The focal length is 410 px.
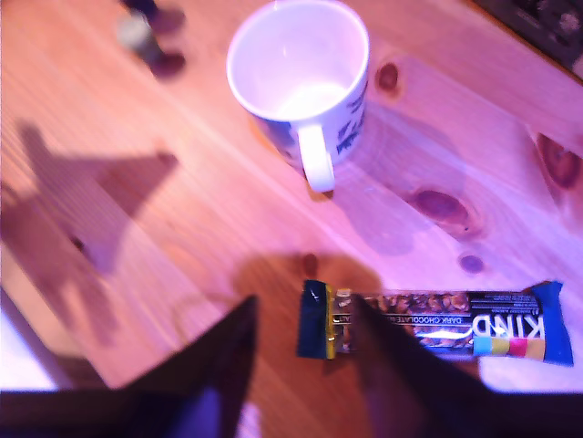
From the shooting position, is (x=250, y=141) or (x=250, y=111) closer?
(x=250, y=111)

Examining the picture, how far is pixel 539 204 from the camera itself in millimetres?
272

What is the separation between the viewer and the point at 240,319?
110 mm

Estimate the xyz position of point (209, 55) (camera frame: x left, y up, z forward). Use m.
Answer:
(0.076, 0.142, 0.360)

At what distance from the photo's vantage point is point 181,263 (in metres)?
0.30

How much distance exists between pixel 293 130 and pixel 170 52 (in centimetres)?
19.4

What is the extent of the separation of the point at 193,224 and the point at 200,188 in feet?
0.10

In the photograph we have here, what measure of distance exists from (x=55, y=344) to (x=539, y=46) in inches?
16.42

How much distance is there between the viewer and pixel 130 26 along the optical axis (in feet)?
1.12

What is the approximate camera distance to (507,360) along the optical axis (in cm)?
24.9

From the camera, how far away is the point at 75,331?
0.30 meters

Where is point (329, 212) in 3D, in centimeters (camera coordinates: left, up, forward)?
(-2.3, 0.5, 29.5)

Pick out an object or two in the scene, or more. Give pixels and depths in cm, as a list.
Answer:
- white-and-blue cartoon ceramic mug (301, 78): 30.8 cm
- snack bar (437, 321): 24.7 cm

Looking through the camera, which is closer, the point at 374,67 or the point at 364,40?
the point at 364,40

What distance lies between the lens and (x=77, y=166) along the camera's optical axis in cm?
34.8

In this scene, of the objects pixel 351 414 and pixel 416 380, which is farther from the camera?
pixel 351 414

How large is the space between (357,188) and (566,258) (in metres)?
0.14

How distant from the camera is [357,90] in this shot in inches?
9.30
